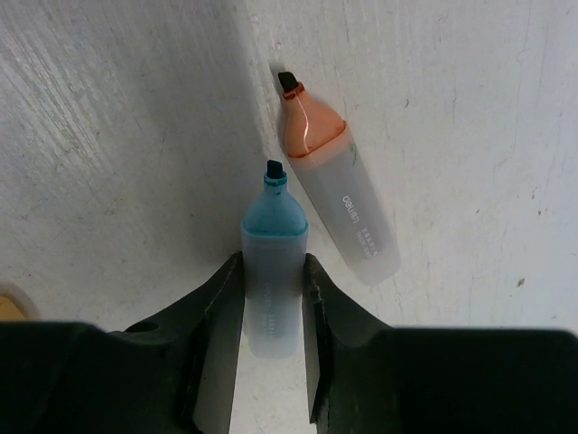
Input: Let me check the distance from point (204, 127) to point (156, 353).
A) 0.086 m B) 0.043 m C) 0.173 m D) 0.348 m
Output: A) 0.086 m
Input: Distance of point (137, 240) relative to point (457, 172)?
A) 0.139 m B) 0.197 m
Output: A) 0.139 m
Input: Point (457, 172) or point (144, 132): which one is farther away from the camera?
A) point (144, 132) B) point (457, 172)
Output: B) point (457, 172)
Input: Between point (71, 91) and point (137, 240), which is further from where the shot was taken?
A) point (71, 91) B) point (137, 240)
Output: B) point (137, 240)
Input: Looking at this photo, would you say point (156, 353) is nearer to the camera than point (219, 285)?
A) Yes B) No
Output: A) Yes
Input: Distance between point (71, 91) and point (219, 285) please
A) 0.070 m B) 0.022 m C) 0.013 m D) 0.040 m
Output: A) 0.070 m
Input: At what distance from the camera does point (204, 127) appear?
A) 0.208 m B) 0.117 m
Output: B) 0.117 m
